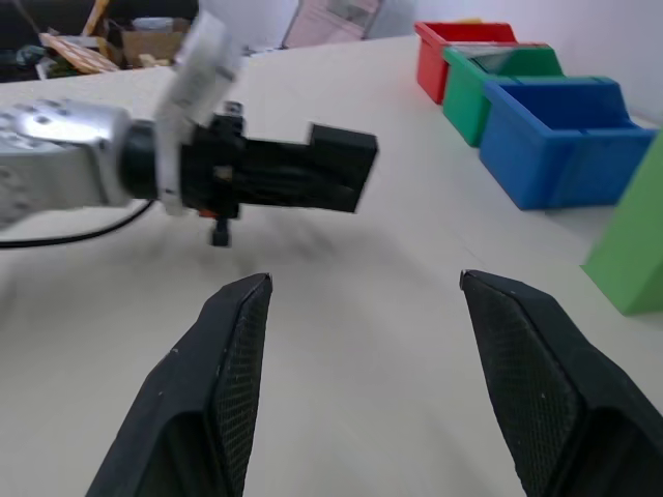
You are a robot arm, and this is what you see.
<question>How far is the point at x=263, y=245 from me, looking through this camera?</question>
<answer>292 mm</answer>
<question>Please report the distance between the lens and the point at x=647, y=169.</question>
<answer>253 mm</answer>
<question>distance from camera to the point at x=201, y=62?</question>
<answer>197 mm</answer>
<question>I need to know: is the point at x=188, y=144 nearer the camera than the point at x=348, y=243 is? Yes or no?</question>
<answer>Yes</answer>
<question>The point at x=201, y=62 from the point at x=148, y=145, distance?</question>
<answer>70 mm</answer>
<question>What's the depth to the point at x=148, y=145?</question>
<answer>242 mm</answer>
